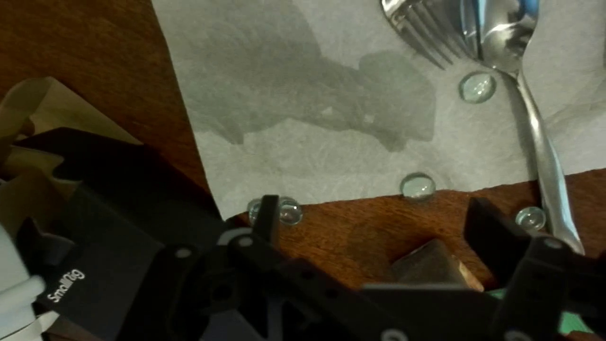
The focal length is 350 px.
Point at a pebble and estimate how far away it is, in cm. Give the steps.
Pixel: (477, 89)
Endpoints: (458, 87), (495, 87)
Size in the image = 495 − 458 = 37 px
Physical size ≈ 2.1 cm
Depth = focal length × physical size ÷ size in the image = 350 × 2.1 ÷ 37 = 19.9 cm
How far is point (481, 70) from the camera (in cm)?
19.9
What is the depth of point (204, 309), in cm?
11.2
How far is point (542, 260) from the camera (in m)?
0.102
